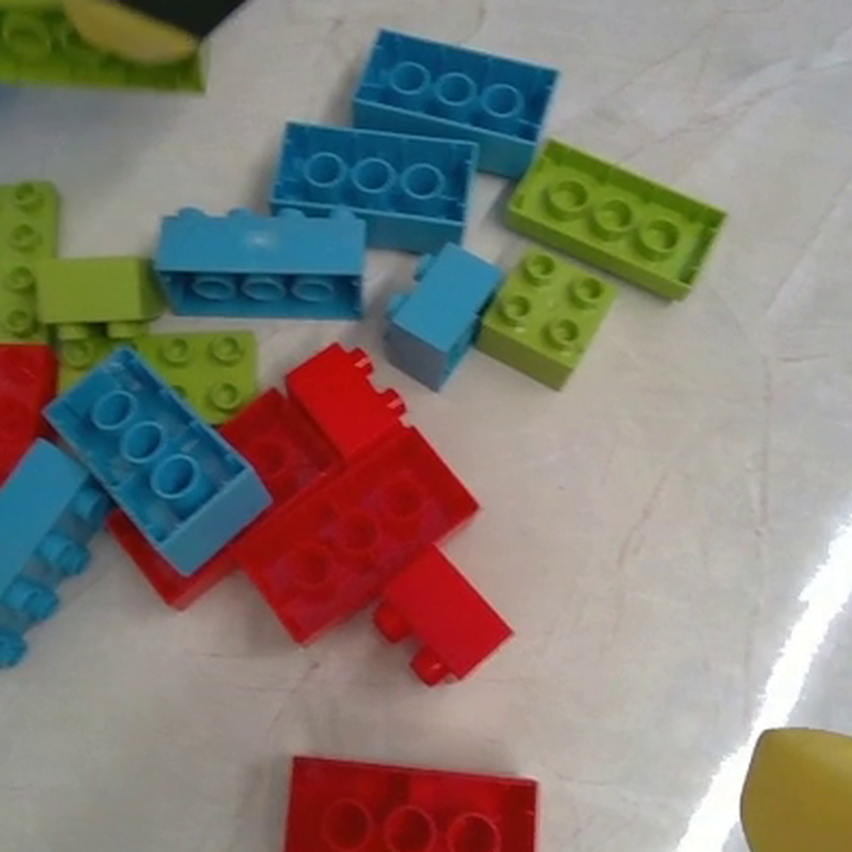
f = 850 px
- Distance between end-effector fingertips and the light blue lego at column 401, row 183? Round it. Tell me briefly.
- 22 centimetres in a straight line.
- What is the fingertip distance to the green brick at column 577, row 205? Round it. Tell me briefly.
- I estimate 24 centimetres.
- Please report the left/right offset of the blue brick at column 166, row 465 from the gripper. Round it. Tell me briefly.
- I'd say 4 centimetres to the left.
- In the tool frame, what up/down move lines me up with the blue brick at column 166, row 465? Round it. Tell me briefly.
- The gripper should go 3 centimetres down.
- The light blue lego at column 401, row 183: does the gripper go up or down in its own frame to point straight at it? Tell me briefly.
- Go up.
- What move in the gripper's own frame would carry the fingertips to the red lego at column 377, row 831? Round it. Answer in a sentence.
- Shift 2 centimetres to the right, 11 centimetres down and 8 centimetres forward.
